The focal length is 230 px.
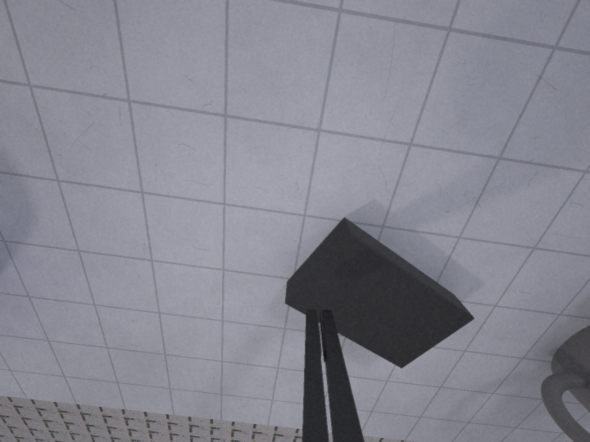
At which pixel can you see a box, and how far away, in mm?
[375,296], 132 mm

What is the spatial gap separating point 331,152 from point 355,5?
60 millimetres

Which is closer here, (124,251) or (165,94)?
(165,94)

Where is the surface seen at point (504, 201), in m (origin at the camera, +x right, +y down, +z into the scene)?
(0.118, -0.011, 0.129)

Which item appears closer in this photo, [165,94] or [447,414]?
[165,94]

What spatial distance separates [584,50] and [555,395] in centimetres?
20.3

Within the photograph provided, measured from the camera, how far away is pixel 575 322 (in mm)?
165

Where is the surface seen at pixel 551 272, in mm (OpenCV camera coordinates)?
(166, 34, 148)

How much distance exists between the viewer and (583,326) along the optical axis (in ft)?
0.545

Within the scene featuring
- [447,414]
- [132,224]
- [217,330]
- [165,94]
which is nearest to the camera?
[165,94]

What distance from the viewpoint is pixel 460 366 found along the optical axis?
0.187m

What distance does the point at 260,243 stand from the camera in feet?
0.474

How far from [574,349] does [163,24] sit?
0.323 metres

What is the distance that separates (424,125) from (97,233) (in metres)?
0.199

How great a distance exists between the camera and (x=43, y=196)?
13.5cm

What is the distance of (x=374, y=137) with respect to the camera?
11.7 centimetres

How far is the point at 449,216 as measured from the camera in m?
0.134

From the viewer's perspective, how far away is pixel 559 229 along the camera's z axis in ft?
0.443
